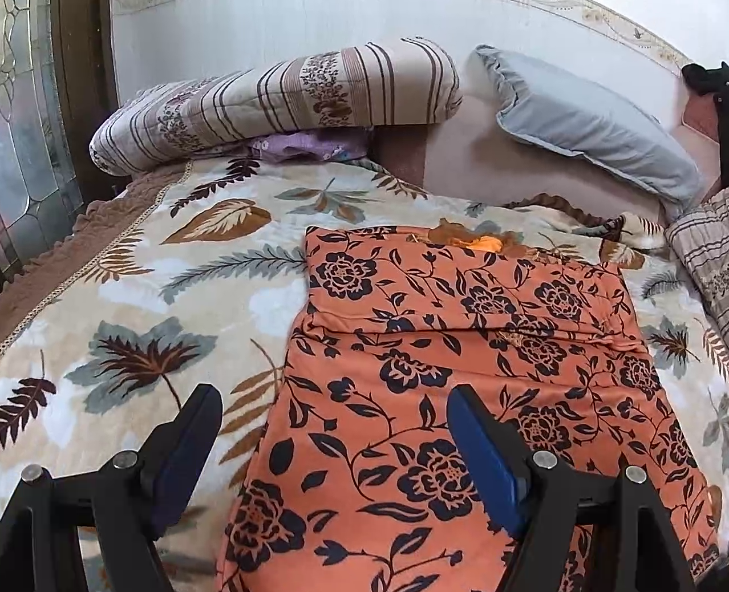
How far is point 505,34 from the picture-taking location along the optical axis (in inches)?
26.81

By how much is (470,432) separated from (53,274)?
56.1 centimetres

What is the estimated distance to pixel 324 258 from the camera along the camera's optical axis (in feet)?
1.378

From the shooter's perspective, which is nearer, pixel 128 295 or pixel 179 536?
pixel 179 536

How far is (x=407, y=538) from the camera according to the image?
0.671ft

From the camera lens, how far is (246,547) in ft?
0.600

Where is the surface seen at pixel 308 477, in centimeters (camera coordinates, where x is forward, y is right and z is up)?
(23.4, -3.9, -13.6)

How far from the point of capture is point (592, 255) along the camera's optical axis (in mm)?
572

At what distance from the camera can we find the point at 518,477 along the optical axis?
6.8 centimetres

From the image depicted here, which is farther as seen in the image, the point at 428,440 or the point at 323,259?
the point at 323,259

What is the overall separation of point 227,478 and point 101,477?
197 mm

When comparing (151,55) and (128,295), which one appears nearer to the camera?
(128,295)

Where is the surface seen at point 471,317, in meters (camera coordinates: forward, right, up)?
(0.373, 0.118, -0.024)

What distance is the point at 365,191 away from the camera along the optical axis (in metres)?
0.618

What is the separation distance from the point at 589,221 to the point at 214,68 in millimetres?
1071

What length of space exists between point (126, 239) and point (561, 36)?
1.131 metres

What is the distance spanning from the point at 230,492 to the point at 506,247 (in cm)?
48.5

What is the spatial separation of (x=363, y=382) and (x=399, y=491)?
0.340 feet

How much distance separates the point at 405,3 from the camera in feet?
2.194

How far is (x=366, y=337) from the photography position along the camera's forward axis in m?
0.355

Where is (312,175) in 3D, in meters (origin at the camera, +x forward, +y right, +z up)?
(0.620, -0.095, 0.225)

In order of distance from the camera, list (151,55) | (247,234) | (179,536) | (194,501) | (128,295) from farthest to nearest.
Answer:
(151,55) > (247,234) > (128,295) > (194,501) > (179,536)

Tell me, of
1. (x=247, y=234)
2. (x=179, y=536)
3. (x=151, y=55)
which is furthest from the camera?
(x=151, y=55)
